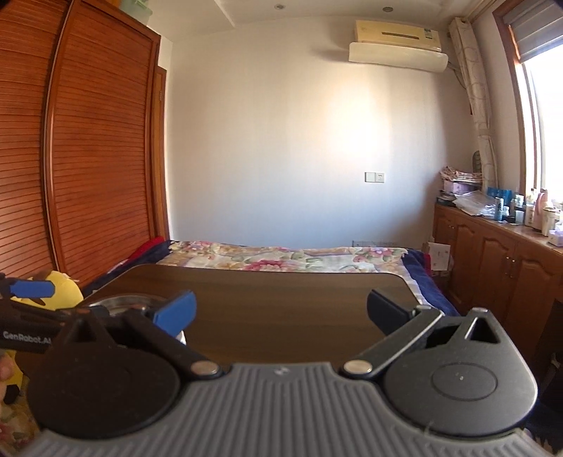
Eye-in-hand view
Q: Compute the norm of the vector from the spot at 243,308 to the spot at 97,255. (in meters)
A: About 0.939 meters, straight-line.
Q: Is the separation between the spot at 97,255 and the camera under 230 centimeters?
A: Yes
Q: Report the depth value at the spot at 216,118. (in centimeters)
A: 217.2 centimeters.
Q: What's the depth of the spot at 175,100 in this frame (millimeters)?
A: 2183 millimeters or so.
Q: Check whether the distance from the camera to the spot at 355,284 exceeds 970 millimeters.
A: No
